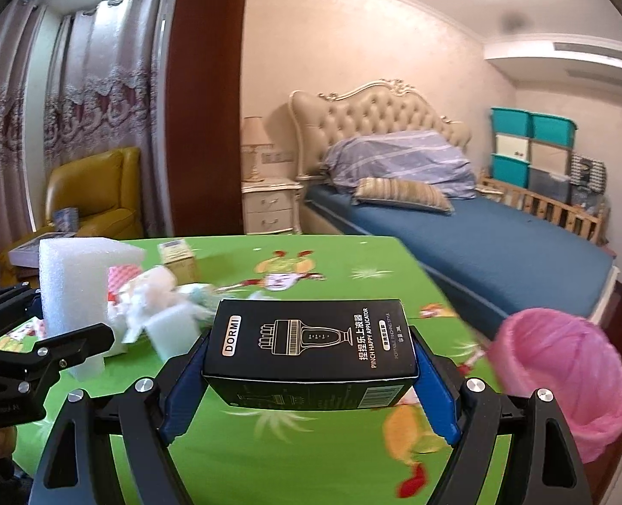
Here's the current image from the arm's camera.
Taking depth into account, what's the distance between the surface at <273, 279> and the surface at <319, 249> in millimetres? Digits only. 138
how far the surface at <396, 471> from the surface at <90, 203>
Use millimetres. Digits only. 1936
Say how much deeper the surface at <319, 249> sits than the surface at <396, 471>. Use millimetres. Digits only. 377
